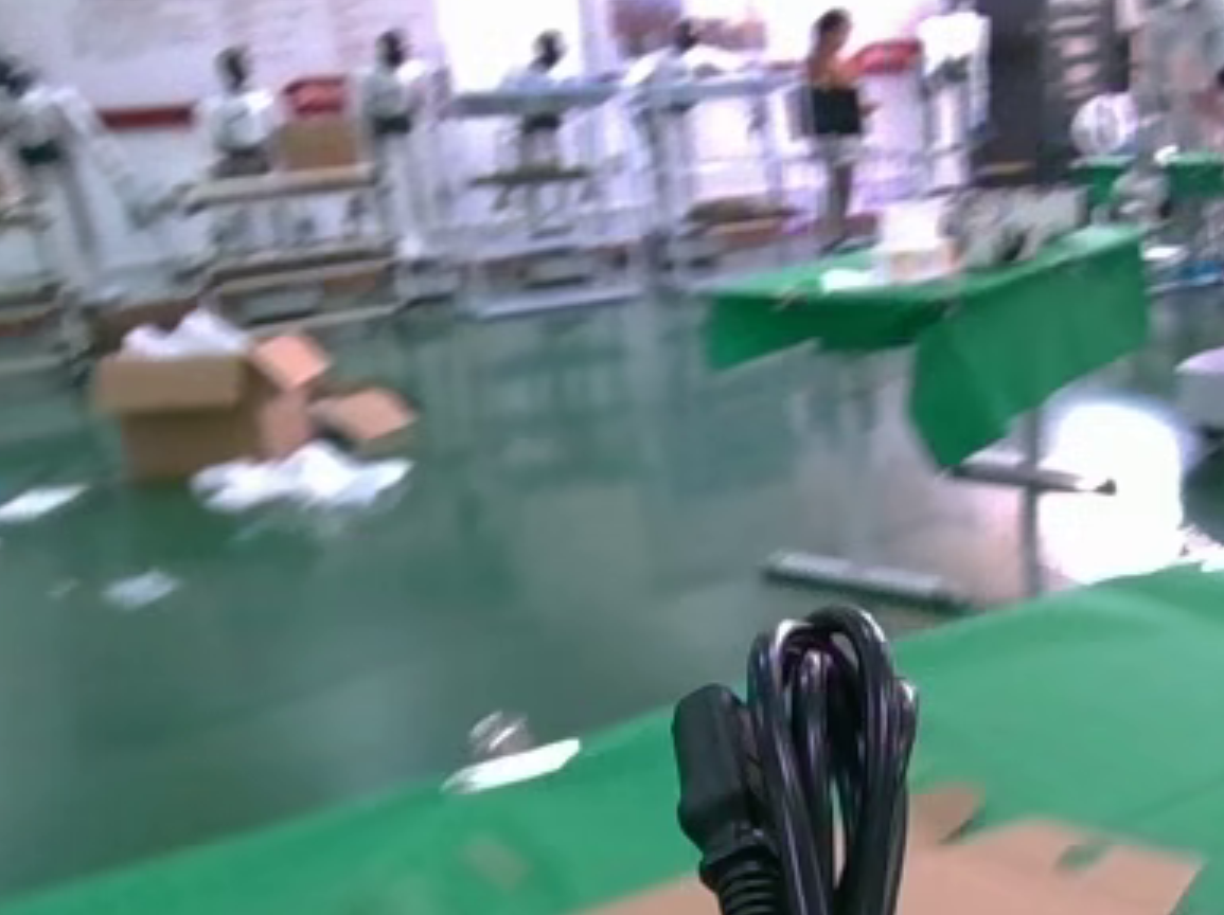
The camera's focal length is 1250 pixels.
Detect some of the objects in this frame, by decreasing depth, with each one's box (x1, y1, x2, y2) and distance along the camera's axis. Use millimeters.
white mobile robot: [623, 19, 744, 238]; 7225 mm
white mobile robot: [353, 29, 451, 261]; 6863 mm
brown cardboard box: [280, 118, 366, 172]; 6821 mm
brown cardboard box: [312, 388, 416, 458]; 4575 mm
brown cardboard box: [92, 330, 327, 483]; 4113 mm
green covered table: [706, 226, 1151, 610]; 2571 mm

